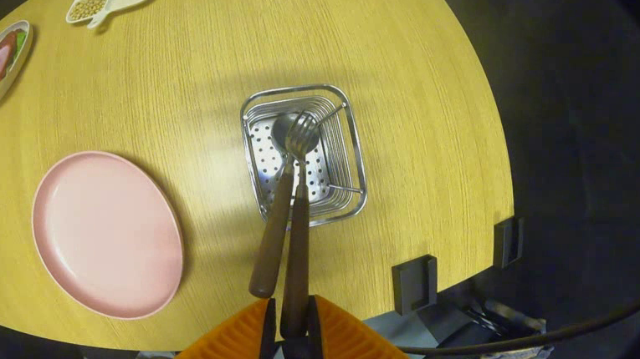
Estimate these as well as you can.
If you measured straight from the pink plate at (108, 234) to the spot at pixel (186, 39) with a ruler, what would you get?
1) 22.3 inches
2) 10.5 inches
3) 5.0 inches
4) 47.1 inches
2
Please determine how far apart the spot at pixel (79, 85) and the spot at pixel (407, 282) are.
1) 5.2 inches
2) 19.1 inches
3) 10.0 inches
2
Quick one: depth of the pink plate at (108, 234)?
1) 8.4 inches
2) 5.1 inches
1
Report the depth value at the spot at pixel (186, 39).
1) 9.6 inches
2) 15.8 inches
1
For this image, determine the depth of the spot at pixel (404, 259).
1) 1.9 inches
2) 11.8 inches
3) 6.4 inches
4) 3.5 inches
2
